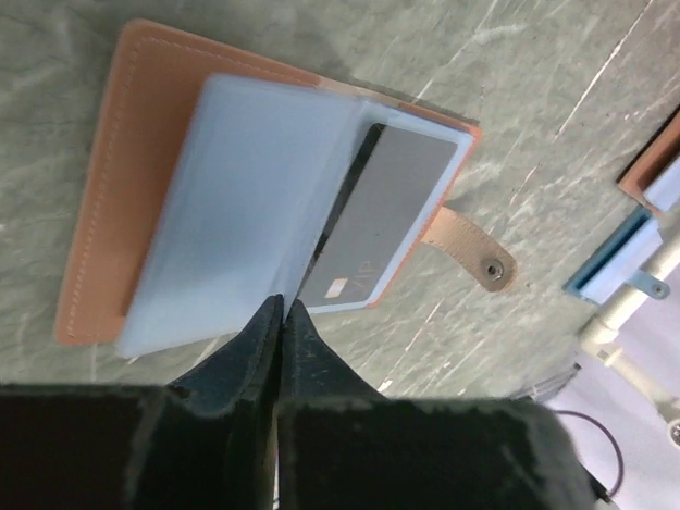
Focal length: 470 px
[request] Estimate the distance from the camera to the grey credit card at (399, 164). Use inches.
[reply] 7.2in.
[request] Where does the grey credit card sit laterally compared with the fingertips, in inches?
[reply] Right 1.7in.
